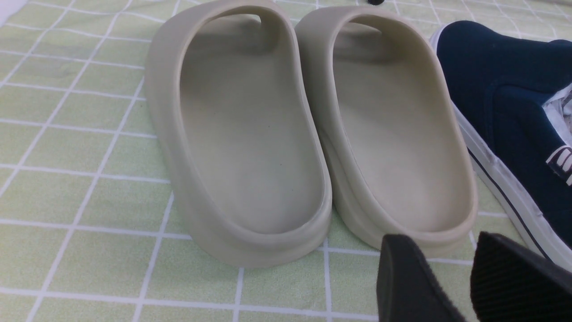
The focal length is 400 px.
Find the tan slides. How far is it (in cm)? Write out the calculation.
Position in the image: (313, 129)
Edge pixels: (163, 152), (312, 117)
Size in the image = sqrt((312 - 163)**2 + (152 - 117)**2) = 153 px
True size ~ 9.9 cm
Depth = focal length * true size / size in the image = 400 * 9.9 / 153 = 25.9 cm
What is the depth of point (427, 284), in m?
0.086
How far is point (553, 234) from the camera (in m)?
0.278
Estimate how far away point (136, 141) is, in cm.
31.9
